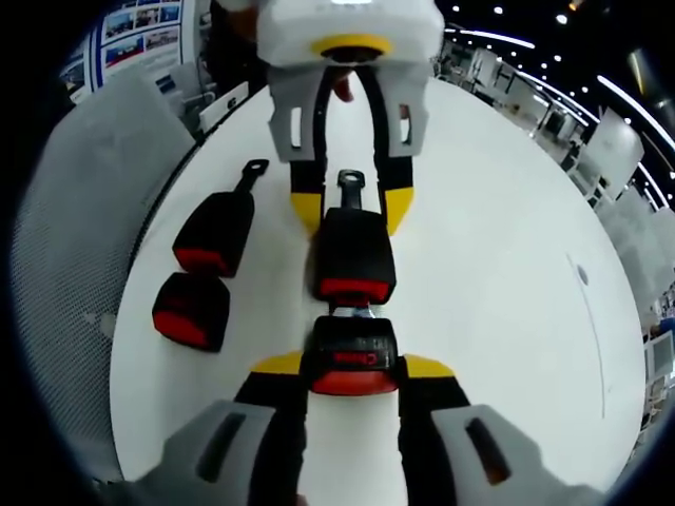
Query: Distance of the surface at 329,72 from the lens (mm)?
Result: About 89mm from the camera.
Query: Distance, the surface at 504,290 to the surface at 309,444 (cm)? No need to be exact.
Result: Best guess: 21cm.
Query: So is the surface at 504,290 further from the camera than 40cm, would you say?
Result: No.
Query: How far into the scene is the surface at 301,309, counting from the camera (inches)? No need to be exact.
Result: Roughly 6in from the viewpoint.
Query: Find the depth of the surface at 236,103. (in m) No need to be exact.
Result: Depth: 0.60m.
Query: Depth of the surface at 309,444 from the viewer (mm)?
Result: Roughly 99mm.
